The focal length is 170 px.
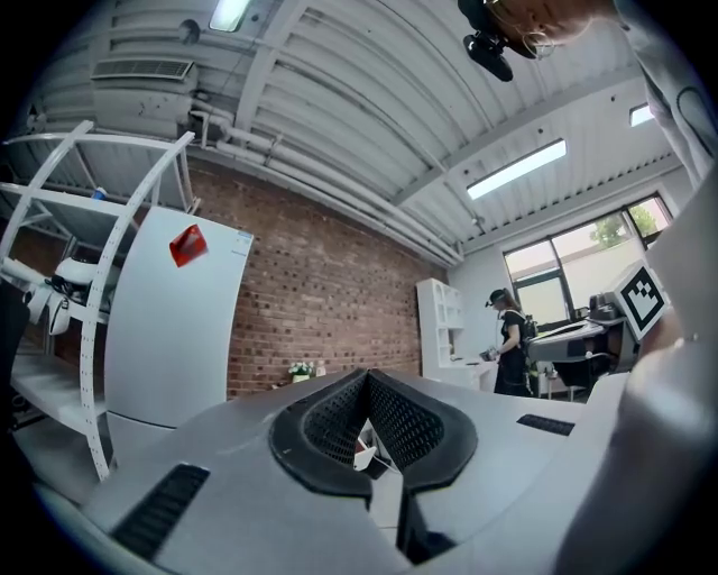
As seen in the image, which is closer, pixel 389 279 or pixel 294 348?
pixel 294 348

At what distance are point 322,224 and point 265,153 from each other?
0.893 m

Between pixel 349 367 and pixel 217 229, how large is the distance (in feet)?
4.738

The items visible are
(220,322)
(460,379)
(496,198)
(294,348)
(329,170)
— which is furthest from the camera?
(496,198)

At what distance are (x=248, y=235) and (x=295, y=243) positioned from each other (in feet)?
2.710

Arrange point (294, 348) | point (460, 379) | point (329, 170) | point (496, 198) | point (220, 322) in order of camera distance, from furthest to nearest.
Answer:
1. point (496, 198)
2. point (460, 379)
3. point (329, 170)
4. point (294, 348)
5. point (220, 322)

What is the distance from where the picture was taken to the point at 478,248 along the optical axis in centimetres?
286.8

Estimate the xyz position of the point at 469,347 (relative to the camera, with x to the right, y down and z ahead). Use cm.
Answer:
(188.5, 109.8, 265.0)

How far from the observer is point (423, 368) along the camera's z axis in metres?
2.003

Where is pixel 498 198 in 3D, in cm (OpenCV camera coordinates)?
(198.4, -129.0, 194.6)

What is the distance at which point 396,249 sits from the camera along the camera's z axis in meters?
2.445

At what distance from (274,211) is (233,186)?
18.24 inches

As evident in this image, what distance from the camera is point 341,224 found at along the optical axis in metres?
1.911

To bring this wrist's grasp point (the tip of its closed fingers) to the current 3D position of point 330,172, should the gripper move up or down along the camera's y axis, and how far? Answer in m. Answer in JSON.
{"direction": "up", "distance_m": 1.106}

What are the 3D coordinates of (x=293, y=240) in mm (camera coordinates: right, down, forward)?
(-649, -418, 1484)

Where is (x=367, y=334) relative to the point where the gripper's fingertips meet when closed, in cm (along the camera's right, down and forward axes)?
(3.3, 44.5, 161.0)

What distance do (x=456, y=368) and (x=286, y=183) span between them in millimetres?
2748

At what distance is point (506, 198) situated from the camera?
1916mm

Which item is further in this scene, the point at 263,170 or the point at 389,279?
the point at 389,279

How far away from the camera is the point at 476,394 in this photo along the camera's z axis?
0.207 feet

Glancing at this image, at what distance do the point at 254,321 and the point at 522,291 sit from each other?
3.846m

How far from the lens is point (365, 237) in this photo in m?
2.096

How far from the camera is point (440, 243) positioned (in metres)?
2.460

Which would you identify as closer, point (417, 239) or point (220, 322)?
point (220, 322)

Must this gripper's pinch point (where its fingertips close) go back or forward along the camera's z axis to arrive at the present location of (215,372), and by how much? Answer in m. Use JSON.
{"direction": "forward", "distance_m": 0.366}

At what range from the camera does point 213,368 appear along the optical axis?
0.475 metres

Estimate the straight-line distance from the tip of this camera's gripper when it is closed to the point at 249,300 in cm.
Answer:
133.5
